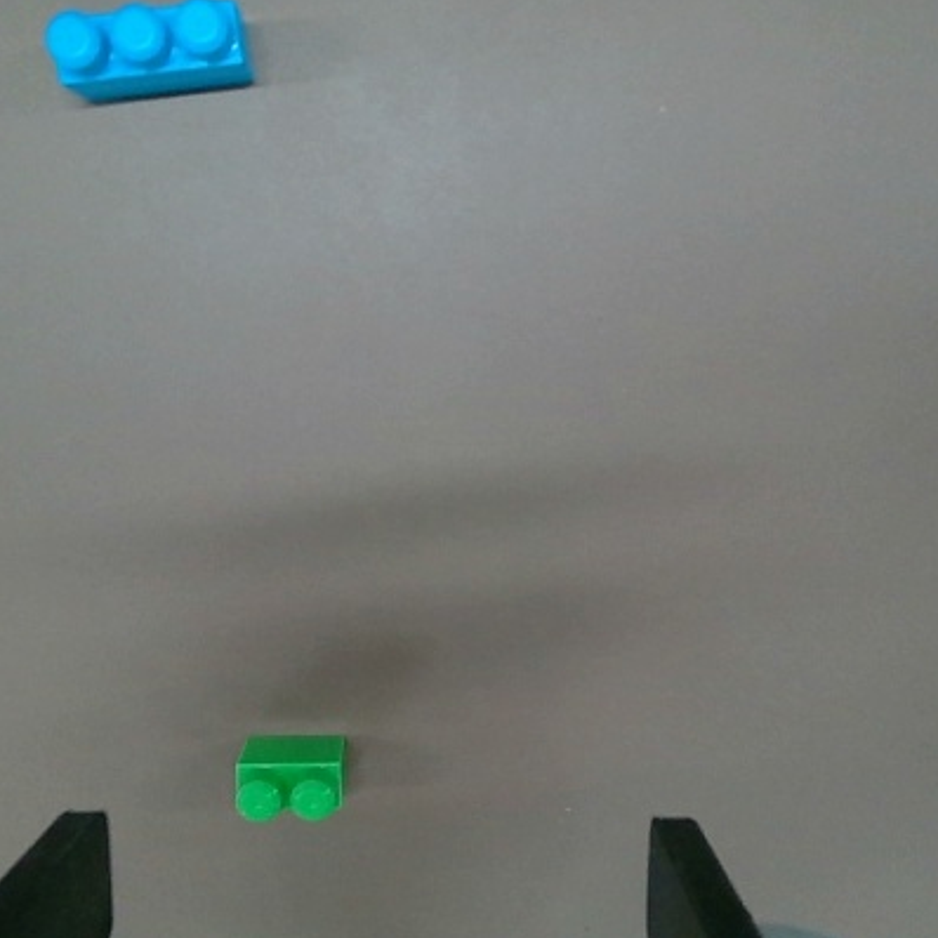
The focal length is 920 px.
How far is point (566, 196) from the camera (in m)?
0.519
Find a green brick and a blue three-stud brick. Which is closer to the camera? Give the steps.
Green brick: pixel (295, 774), depth ~ 54.1 cm
Blue three-stud brick: pixel (137, 50), depth ~ 44.9 cm
Comparison: 44.9 < 54.1
Answer: blue three-stud brick
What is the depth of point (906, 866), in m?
0.619
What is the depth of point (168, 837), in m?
0.586
